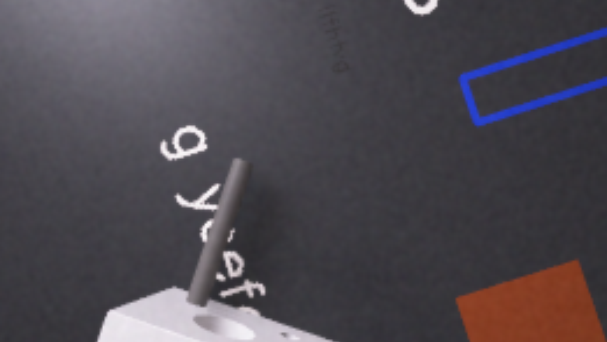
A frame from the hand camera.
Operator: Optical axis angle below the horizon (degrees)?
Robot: 82
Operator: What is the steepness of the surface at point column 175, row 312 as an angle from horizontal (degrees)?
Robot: 90
